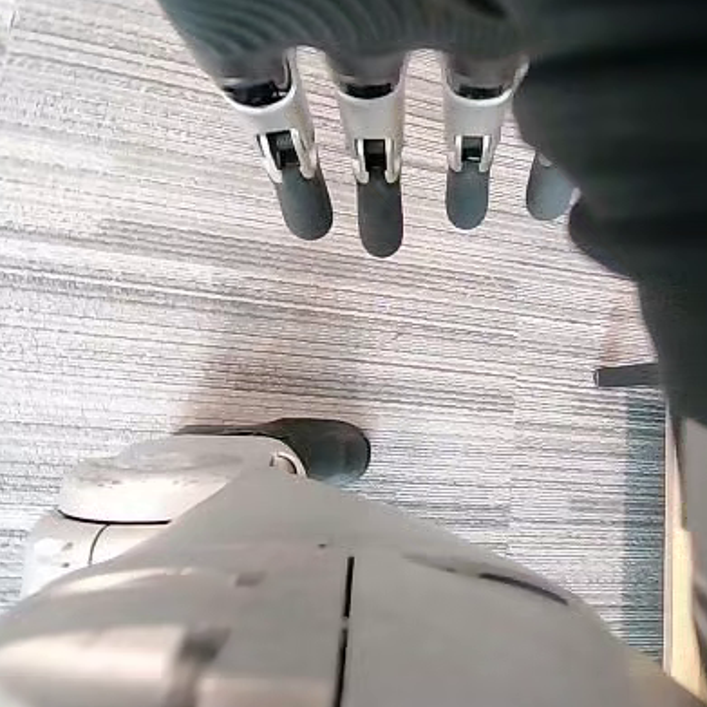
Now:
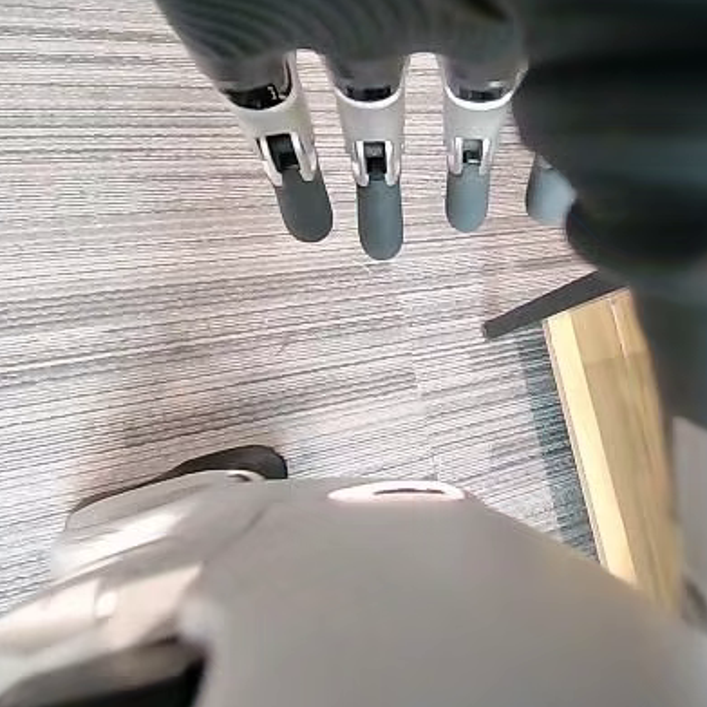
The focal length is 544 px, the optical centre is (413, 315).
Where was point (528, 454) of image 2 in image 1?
[610, 518]
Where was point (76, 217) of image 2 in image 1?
[249, 167]
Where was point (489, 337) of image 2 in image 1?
[600, 384]
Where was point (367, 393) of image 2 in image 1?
[464, 404]
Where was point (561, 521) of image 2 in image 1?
[625, 599]
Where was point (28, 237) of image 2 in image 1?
[203, 174]
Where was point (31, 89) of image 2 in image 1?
hidden
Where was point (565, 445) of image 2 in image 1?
[652, 521]
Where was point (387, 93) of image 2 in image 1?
on the gripper
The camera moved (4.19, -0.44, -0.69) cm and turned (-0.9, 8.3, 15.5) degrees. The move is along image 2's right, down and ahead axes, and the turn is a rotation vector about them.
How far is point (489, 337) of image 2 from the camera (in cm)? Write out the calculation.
In image 1: (600, 384)
Lens distortion: small
Corrected for the turn = (600, 384) rotated by (0.9, -8.3, -15.5) degrees = (526, 333)
Shift in x = 526 − 489 = 37 px
Pixels from centre = 526 − 413 = 113 px
Depth = (focal length × move right − pixels from centre × move ahead) / shift = (544 × 4.19 − 113 × (-0.69)) / 37 = (2279.36 − (-77.97)) / 37 = 2357.33 / 37 = 63.7 cm
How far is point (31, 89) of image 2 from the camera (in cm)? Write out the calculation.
In image 1: hidden, so can't triangulate
Depth by eye ≈ 51.5 cm
